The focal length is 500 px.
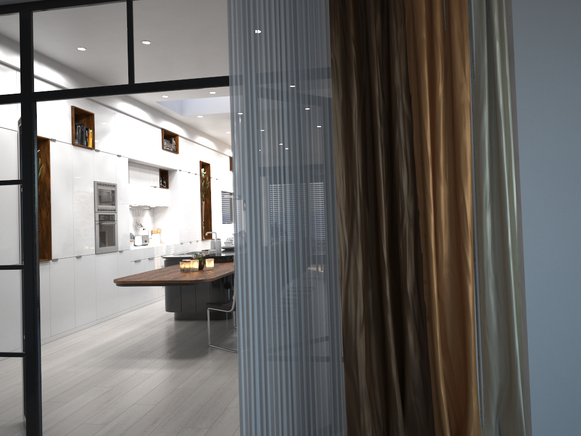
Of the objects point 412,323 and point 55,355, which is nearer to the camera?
point 412,323

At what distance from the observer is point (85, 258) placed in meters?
6.64

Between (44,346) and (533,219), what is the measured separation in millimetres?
5367

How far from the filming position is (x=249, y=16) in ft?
8.43

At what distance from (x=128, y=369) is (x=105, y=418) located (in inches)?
46.0

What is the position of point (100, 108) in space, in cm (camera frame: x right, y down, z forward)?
(-270, -136, 714)

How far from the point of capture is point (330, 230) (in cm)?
247

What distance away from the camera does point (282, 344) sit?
246 cm

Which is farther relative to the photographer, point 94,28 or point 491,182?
point 94,28

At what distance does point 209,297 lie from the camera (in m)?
6.73

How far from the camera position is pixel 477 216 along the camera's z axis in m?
2.32

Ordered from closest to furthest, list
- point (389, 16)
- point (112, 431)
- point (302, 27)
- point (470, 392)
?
point (470, 392), point (389, 16), point (302, 27), point (112, 431)

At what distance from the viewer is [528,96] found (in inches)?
92.6

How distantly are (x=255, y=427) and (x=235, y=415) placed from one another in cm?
104

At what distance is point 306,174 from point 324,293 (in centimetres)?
59

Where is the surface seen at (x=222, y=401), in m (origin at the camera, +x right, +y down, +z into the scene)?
(-0.51, 1.46, 3.74)

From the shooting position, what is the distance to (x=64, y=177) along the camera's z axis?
6.26m

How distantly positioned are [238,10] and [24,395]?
8.36ft

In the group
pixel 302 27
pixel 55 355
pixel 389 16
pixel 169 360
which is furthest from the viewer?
pixel 55 355

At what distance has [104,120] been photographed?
285 inches

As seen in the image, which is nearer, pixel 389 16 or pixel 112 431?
pixel 389 16

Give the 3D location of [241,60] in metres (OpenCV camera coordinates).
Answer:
(-0.25, -0.74, 2.57)

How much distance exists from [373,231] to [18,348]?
225 cm
